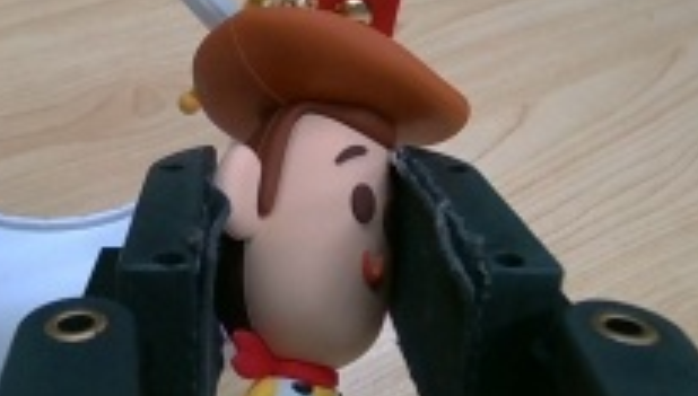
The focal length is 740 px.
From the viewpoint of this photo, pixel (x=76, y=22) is 26.9 centimetres away.
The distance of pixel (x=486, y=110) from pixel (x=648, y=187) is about 6.7 centimetres.
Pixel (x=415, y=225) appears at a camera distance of 9.7 centimetres.
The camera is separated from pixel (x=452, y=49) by 32.5 centimetres.
